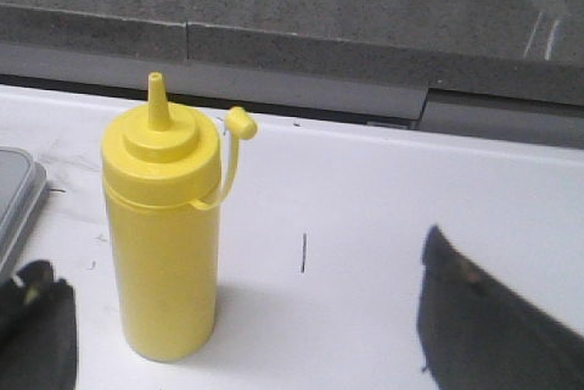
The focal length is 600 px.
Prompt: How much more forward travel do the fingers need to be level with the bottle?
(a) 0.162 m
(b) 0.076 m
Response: a

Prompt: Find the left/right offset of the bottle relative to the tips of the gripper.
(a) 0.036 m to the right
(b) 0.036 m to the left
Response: b

